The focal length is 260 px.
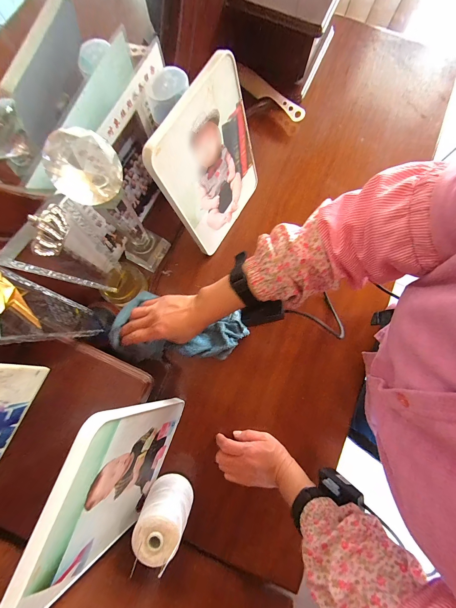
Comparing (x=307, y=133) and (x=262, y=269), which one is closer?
(x=262, y=269)

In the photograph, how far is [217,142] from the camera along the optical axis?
405 millimetres

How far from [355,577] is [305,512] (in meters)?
0.095

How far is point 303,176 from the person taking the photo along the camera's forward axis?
57.4cm

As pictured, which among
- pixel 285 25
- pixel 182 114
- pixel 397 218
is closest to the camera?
pixel 397 218

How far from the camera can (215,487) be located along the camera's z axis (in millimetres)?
576

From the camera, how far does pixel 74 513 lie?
0.874ft

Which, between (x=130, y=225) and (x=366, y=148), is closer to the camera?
(x=130, y=225)

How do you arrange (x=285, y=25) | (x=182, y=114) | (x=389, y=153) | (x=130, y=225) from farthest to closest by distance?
(x=389, y=153) > (x=285, y=25) > (x=130, y=225) > (x=182, y=114)

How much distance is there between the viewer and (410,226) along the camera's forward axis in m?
0.239

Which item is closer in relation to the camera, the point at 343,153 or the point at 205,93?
the point at 205,93

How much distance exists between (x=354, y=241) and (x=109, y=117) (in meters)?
0.350

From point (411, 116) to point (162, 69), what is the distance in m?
0.575

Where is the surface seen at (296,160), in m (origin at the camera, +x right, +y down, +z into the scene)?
(0.151, -0.319, 0.582)

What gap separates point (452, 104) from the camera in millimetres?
973

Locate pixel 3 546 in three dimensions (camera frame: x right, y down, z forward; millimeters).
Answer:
(-269, 291, 315)

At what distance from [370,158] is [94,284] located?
0.617m

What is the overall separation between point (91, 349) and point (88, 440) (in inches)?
5.84

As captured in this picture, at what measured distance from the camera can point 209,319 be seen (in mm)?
402

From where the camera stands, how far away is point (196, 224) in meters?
0.446

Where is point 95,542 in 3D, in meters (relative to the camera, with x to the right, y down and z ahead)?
(-0.167, 0.300, 0.331)

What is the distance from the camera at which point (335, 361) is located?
1.778ft

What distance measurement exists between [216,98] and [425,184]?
0.965 feet
